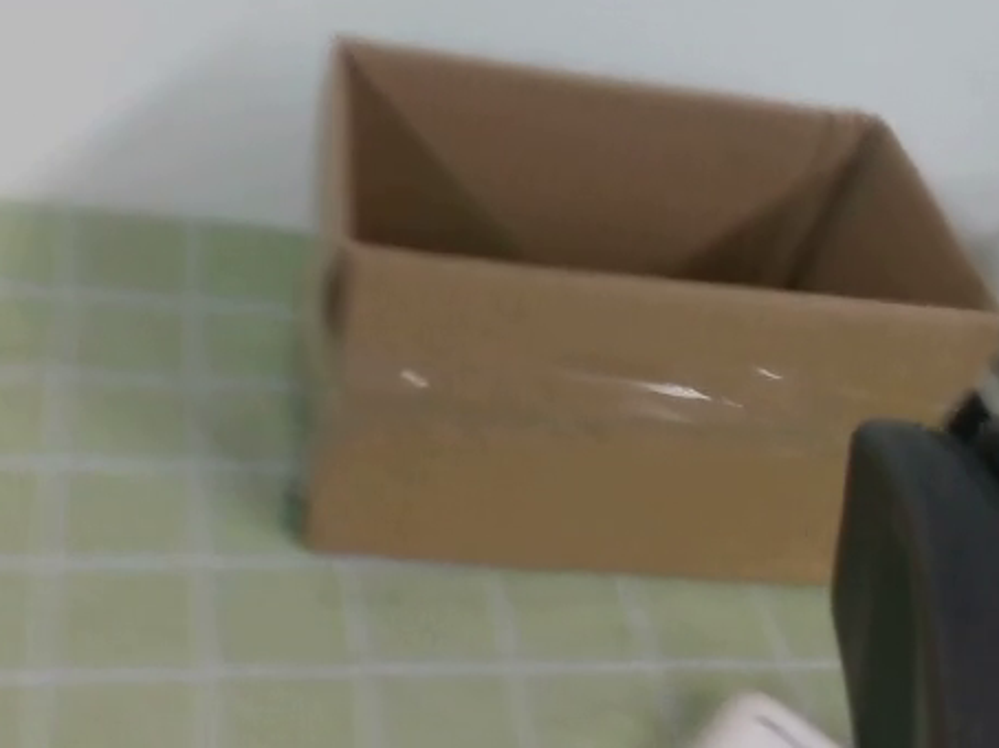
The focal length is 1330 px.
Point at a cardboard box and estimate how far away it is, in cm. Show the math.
Pixel: (632, 355)
Edges: (312, 293), (996, 349)
Apparent span = sqrt((996 - 312)^2 + (349 - 293)^2) = 686 px
Physical span: about 20.3 cm
Distance = focal length * physical span / apparent span = 1330 * 20.3 / 686 = 39.4 cm
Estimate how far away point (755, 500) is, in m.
0.45
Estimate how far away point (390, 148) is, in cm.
46.7
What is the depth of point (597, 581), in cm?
47.2
